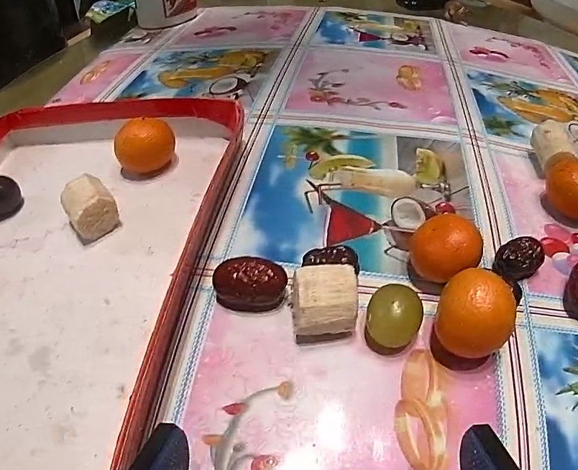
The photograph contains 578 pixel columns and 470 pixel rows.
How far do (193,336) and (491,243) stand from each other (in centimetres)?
15.8

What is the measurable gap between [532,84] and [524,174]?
171mm

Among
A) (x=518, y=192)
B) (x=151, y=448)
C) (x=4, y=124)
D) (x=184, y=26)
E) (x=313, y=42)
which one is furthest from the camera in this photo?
(x=184, y=26)

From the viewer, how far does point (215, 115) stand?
275 mm

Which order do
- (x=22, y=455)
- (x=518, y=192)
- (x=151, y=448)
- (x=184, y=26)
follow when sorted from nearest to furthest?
(x=151, y=448)
(x=22, y=455)
(x=518, y=192)
(x=184, y=26)

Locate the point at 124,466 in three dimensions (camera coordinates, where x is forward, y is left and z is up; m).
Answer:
(0.127, 0.057, -0.075)

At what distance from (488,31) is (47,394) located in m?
0.57

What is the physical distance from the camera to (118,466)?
0.397 ft

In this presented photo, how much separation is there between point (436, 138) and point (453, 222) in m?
0.12

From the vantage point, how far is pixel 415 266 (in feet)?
0.65

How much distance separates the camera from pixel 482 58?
1.331ft

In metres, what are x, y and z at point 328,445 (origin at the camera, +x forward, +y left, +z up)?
(0.150, -0.014, -0.077)

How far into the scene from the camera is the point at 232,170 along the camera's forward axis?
0.27m

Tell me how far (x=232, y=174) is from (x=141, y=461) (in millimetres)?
195

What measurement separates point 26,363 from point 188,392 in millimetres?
83

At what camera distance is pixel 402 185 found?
0.830ft

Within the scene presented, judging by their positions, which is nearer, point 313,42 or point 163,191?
point 163,191

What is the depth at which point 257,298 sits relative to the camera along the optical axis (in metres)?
0.19

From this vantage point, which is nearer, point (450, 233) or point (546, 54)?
point (450, 233)

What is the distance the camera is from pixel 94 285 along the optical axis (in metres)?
0.20

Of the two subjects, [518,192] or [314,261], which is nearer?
[314,261]

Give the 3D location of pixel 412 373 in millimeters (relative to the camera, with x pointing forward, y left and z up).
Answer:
(169, -50, -56)

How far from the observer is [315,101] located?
32.5 centimetres
